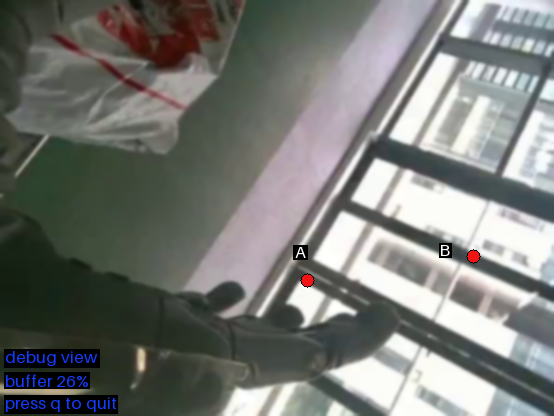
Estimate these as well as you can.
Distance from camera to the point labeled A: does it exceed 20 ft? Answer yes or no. No
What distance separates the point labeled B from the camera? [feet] 7.6 ft
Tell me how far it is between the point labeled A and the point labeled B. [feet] 3.2 ft
